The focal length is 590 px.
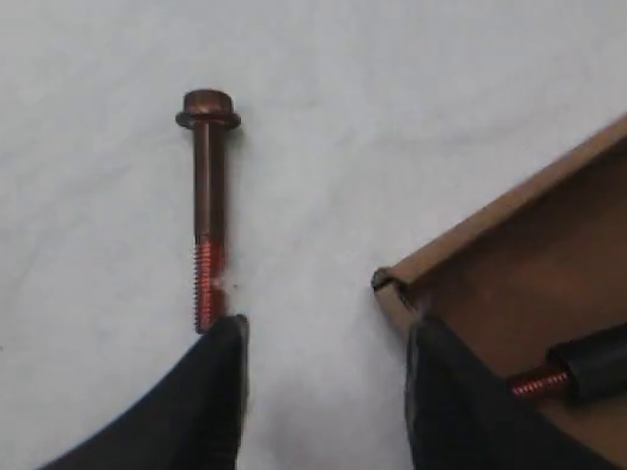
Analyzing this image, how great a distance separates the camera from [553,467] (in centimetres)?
7.0

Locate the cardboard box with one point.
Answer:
[514,198]

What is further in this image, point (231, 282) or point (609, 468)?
point (231, 282)

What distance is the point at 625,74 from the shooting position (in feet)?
0.654

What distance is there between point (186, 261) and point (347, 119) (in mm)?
73

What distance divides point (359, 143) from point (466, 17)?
0.201ft

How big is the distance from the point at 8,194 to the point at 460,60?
0.530ft

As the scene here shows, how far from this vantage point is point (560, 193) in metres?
0.192

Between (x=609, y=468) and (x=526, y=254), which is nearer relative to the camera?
(x=609, y=468)

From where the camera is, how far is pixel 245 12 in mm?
206

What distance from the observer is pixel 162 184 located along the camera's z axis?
0.197 m

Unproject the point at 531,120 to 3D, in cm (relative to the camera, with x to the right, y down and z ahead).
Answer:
(7.6, -4.0, 19.8)

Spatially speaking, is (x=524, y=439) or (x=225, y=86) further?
(x=225, y=86)

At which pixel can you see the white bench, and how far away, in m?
[442, 38], 0.203 m

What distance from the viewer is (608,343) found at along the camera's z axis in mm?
175

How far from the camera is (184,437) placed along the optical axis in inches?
2.96

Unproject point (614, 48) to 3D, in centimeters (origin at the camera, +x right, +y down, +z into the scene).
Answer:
(10.7, -6.6, 20.1)

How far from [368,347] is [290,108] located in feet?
0.279

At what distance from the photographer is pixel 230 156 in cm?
19.8
